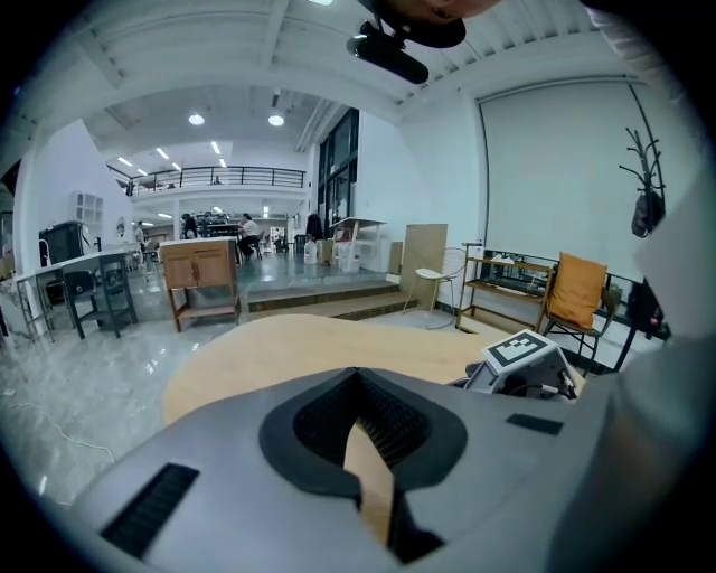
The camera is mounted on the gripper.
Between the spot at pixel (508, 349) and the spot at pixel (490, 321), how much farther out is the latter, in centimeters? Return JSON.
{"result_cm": 123.5}
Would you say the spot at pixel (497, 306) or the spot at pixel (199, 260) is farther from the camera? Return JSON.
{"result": "spot at pixel (497, 306)"}
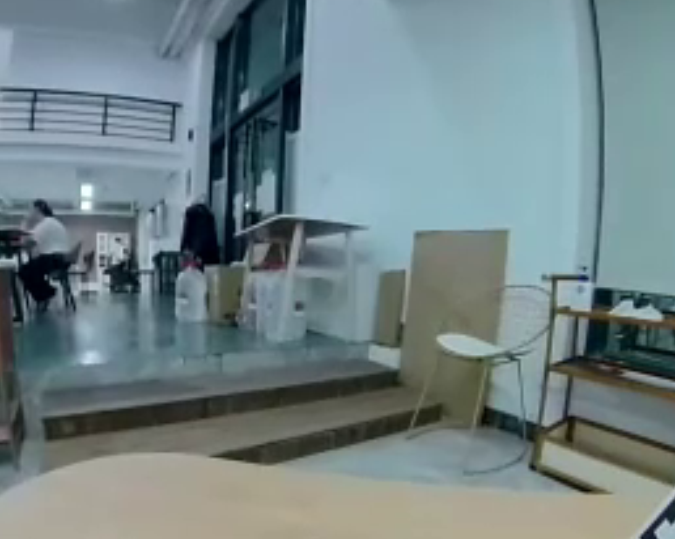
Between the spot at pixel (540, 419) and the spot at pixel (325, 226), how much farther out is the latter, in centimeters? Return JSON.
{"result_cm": 103.2}
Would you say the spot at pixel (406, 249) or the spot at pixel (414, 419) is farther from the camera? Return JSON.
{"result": "spot at pixel (406, 249)"}
